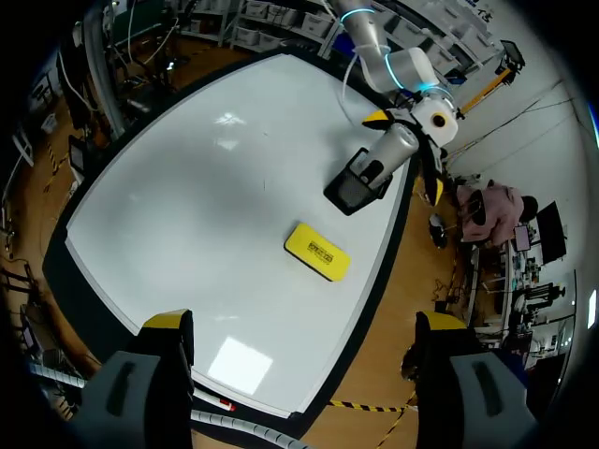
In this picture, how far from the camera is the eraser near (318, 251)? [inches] The depth is 12.3 in.
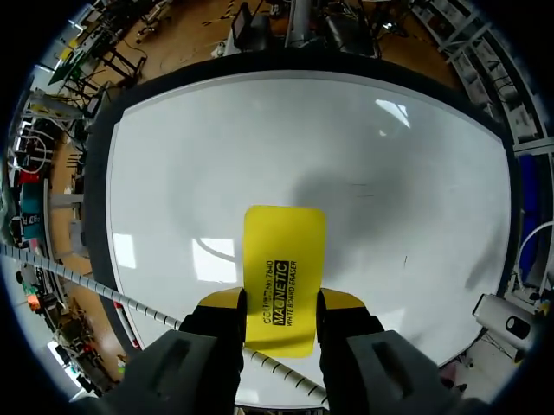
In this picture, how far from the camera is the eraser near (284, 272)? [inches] The depth is 3.7 in.
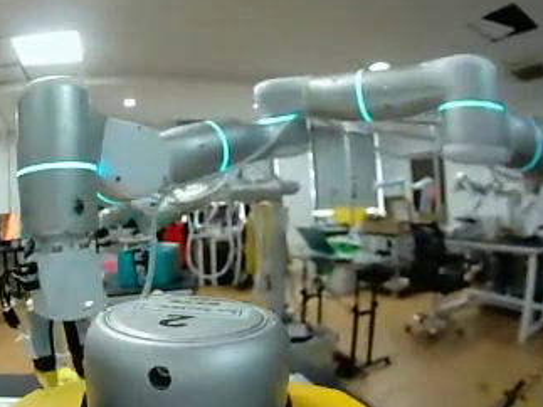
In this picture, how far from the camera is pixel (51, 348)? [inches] The depth is 13.6 in.
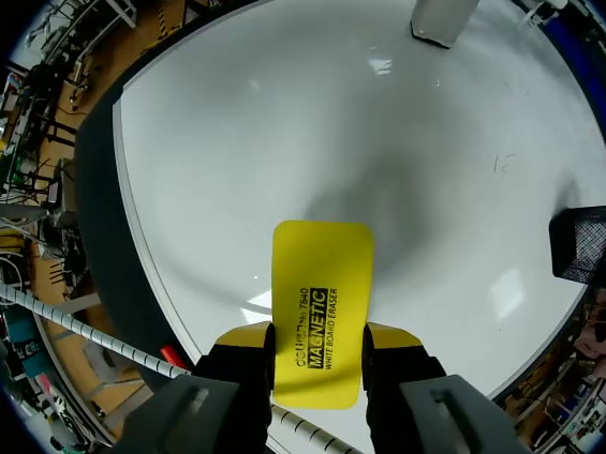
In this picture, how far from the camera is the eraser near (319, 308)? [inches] The depth is 4.1 in.
